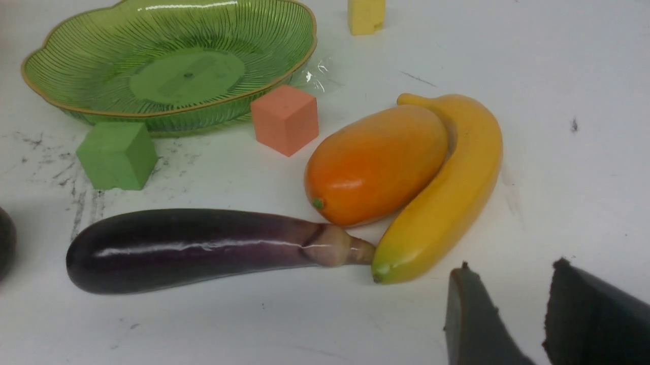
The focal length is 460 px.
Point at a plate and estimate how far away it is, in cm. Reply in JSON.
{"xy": [203, 114], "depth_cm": 34.1}
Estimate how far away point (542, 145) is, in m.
0.349
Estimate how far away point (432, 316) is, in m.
0.245
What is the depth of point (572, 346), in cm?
9.8
